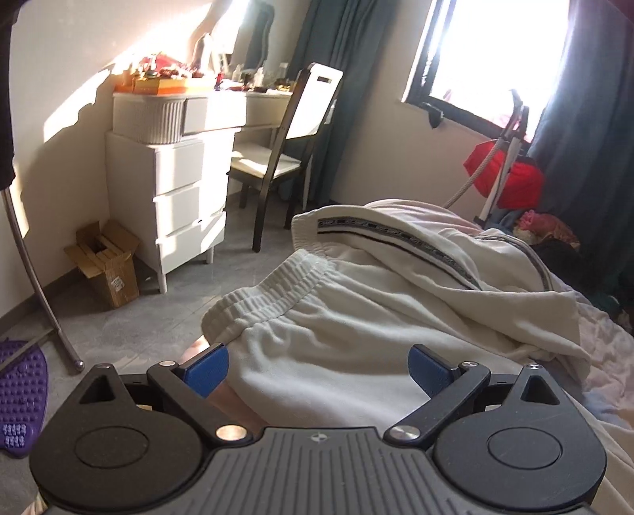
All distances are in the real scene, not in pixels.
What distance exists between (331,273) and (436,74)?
5.952 ft

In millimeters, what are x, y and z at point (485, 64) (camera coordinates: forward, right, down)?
(1265, 994, -1287)

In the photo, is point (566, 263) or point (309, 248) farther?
point (566, 263)

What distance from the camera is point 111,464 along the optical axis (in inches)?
1.59

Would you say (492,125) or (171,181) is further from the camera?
(492,125)

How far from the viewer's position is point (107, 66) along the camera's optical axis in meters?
0.69

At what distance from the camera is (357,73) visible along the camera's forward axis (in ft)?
4.95

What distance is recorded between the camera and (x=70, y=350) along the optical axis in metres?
0.75

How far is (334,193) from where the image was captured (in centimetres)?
202.9

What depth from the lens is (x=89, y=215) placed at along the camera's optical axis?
99.6 centimetres

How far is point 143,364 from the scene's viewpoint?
0.88m

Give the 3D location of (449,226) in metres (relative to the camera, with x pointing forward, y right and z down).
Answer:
(0.633, 0.293, -0.114)

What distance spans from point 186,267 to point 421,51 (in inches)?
72.25

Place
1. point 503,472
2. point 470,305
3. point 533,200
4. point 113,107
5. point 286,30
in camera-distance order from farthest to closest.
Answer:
point 286,30 > point 533,200 > point 113,107 > point 470,305 > point 503,472

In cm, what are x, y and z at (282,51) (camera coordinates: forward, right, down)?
(145.6, -24.3, -139.1)

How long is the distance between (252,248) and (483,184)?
1.22 metres

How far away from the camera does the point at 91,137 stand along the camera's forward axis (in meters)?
0.82

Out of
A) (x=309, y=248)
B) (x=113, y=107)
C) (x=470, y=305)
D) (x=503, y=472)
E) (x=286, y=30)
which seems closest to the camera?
(x=503, y=472)

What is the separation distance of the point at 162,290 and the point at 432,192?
1581mm

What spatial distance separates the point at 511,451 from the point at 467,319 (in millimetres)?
372

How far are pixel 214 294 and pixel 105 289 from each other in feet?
1.58

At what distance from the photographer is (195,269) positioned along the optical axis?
1.32 metres

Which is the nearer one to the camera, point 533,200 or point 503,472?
point 503,472
